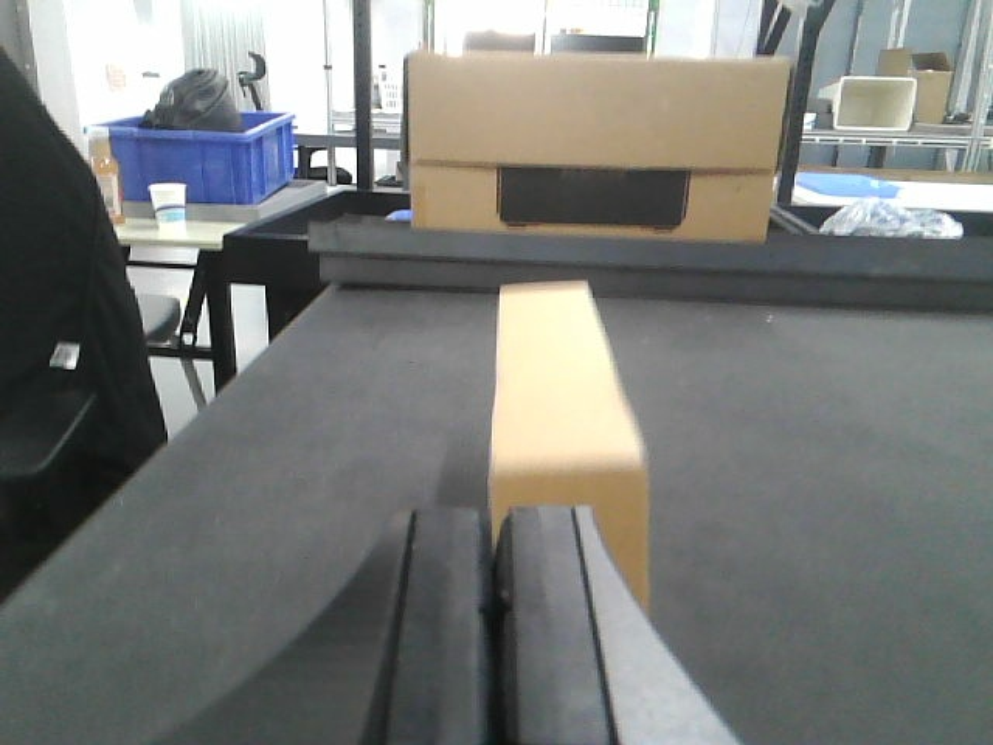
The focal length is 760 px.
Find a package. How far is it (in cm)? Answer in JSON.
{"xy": [559, 404], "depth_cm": 30.3}
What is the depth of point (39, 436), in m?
0.868
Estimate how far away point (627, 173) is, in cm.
98.4
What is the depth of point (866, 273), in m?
0.965
